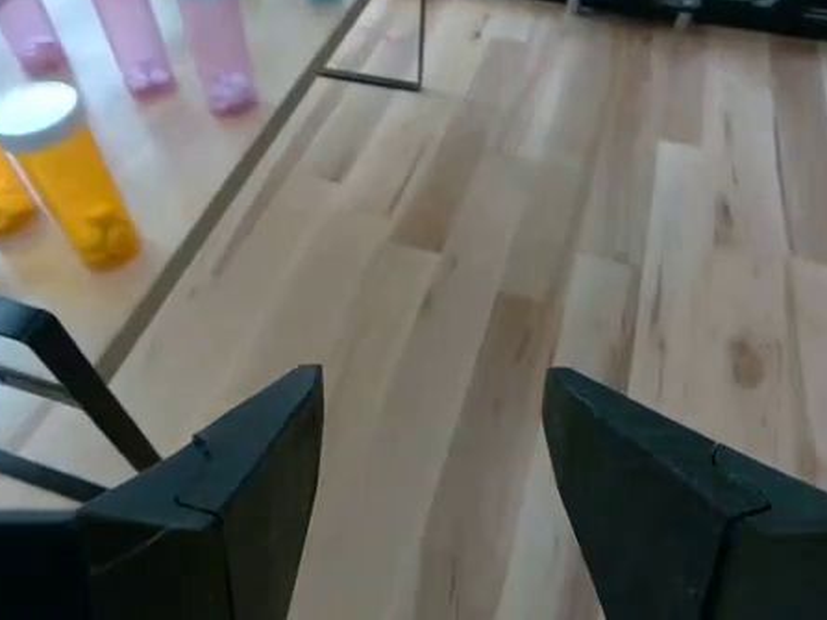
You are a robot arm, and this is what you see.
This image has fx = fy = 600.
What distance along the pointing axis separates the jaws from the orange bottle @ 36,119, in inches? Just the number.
3.1
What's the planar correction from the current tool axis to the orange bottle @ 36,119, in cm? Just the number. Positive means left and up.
(11.2, 4.4)
